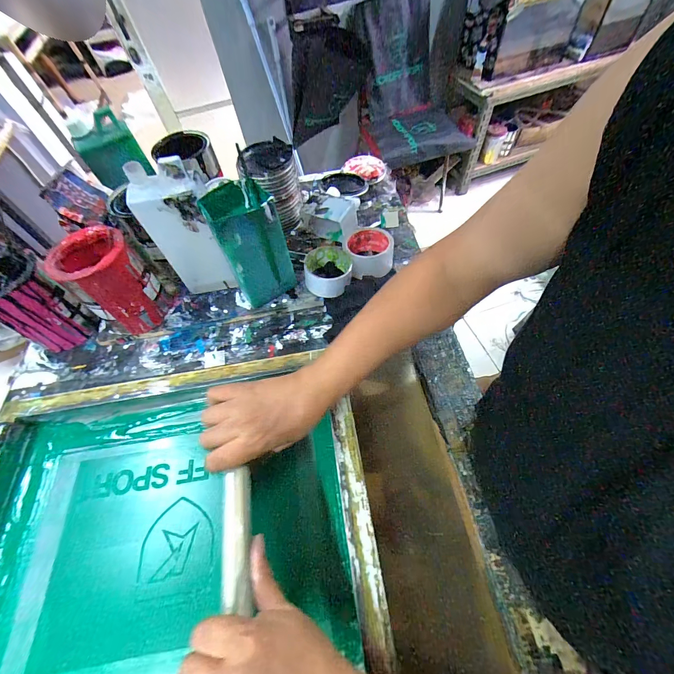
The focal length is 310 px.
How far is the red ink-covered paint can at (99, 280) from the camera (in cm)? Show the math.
Endpoints: (59, 242), (163, 322)
Real size ≈ 21.7 cm
Size in the image = √((163 - 59)² + (322 - 242)²) = 131 px
Distance from the camera = focal length × real size / size in the image = 310 × 21.7 / 131 = 51.4 cm
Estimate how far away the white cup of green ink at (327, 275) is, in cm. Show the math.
Endpoints: (327, 245), (327, 298)
Real size ≈ 9.6 cm
Size in the image = 298 - 245 = 53 px
Distance from the camera = focal length × real size / size in the image = 310 × 9.6 / 53 = 56.2 cm
